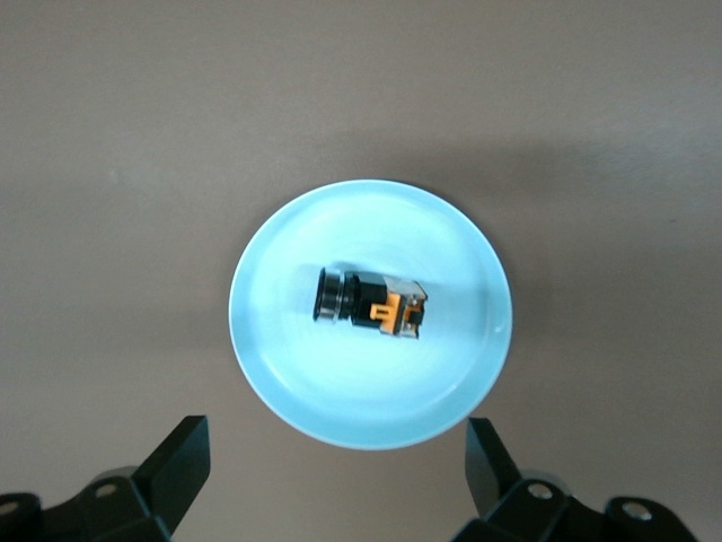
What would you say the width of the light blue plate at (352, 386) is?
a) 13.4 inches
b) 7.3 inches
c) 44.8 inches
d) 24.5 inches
b) 7.3 inches

